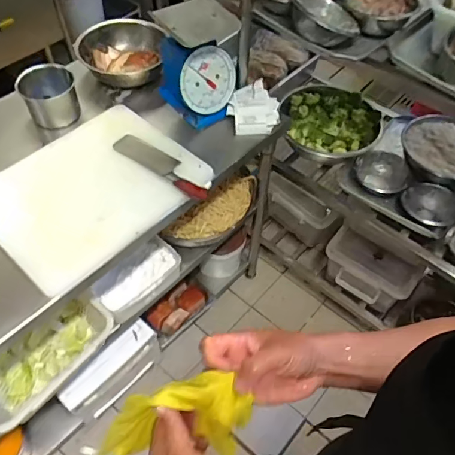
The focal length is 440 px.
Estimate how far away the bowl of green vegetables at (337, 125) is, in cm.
133.5
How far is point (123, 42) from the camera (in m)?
1.11
